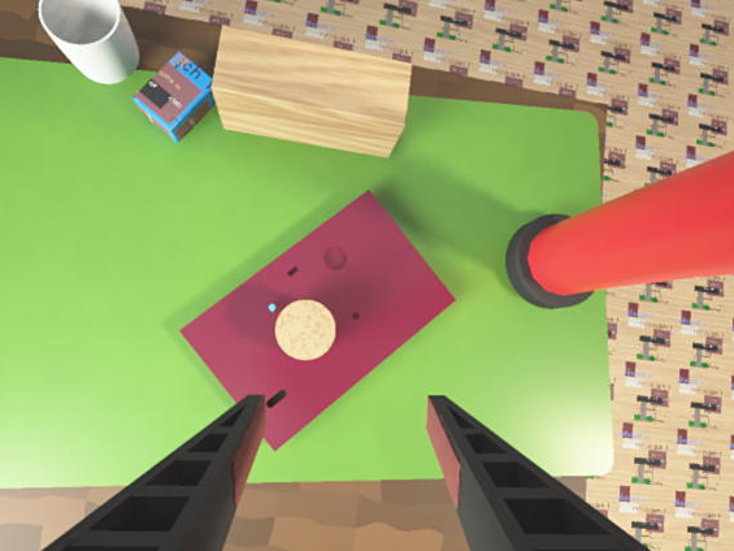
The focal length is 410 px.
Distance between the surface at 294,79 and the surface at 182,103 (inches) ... 4
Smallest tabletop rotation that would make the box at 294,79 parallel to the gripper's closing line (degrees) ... 7
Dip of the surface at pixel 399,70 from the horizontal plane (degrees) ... 0
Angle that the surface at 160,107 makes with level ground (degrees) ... 0
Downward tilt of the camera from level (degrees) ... 76
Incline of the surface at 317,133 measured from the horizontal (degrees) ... 90
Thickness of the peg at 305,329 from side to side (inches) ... 2
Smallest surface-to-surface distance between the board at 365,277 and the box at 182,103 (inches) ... 5
